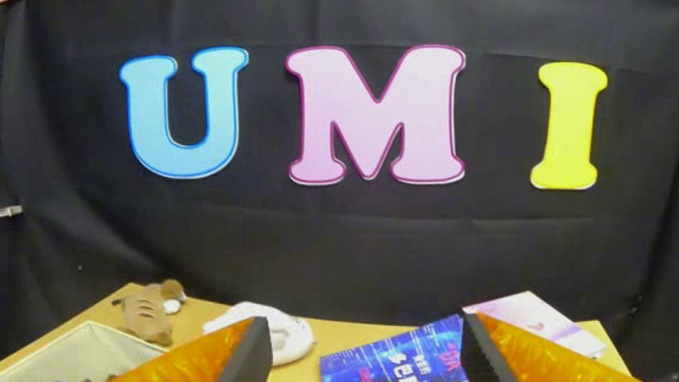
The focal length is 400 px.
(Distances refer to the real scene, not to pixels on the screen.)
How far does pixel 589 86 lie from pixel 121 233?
126.1 centimetres

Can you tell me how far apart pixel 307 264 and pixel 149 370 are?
2.643ft

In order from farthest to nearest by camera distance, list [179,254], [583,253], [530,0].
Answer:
[179,254], [583,253], [530,0]

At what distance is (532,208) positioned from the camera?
2.659 ft

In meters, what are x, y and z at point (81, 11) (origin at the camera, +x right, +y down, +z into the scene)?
(-0.751, -0.555, 0.848)

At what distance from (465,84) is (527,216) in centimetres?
35.9

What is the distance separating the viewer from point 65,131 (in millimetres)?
942

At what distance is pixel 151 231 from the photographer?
964 millimetres

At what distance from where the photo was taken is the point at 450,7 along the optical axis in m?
0.726

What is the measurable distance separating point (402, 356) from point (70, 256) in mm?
1025

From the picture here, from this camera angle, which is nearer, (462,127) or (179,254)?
(462,127)

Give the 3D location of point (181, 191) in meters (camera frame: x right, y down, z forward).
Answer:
(-0.384, 0.005, 0.916)

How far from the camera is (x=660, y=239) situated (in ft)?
2.628

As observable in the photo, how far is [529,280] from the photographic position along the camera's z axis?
0.841m

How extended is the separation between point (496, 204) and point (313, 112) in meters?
0.451

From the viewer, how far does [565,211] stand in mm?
806

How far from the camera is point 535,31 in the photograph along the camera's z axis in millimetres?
714

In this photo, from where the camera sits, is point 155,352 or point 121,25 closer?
point 155,352

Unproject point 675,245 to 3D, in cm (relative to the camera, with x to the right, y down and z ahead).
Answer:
(85.9, 18.7, 75.6)

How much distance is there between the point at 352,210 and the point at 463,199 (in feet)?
0.783

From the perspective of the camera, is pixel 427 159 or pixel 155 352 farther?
pixel 427 159

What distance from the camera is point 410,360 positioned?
583 mm

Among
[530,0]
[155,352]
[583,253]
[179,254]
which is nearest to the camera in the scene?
[155,352]
